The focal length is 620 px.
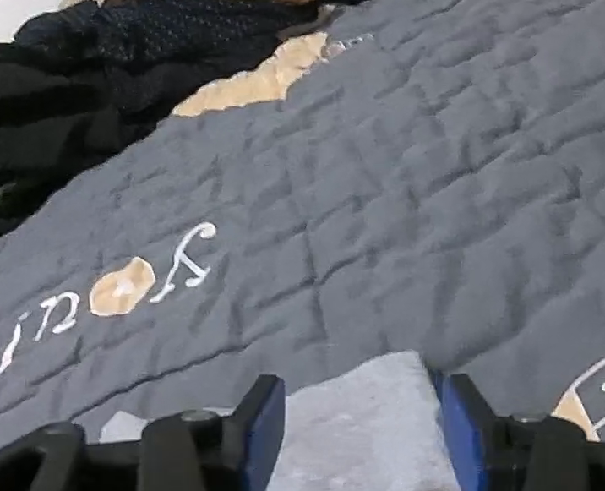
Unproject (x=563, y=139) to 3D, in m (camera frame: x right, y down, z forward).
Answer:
(0.160, -0.066, 0.361)

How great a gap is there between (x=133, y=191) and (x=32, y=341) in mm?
215

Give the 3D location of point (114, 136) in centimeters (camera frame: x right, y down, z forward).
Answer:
(-23.5, -13.4, 75.1)

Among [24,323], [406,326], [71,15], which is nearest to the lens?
[406,326]

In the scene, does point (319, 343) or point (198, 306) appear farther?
point (198, 306)

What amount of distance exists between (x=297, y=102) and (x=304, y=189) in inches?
7.81

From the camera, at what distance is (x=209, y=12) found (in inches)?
31.96

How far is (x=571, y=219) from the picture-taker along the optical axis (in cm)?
30.3

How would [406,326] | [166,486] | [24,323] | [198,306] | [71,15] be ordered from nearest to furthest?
[166,486] → [406,326] → [198,306] → [24,323] → [71,15]

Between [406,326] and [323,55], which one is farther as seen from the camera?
[323,55]

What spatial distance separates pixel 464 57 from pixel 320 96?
14.4cm

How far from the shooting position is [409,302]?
1.025 ft

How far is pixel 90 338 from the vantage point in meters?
0.426

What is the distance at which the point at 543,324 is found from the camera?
259 millimetres

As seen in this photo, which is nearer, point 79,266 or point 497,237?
point 497,237

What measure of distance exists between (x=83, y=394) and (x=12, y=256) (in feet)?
1.029

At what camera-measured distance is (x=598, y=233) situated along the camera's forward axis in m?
0.284

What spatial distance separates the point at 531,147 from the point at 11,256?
0.526 metres

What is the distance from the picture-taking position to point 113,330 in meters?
0.423

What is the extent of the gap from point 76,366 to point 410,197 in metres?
0.250

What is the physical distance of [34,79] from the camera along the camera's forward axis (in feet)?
2.445

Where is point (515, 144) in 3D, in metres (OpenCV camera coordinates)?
(0.133, -0.064, 0.377)

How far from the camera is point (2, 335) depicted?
1.595 feet
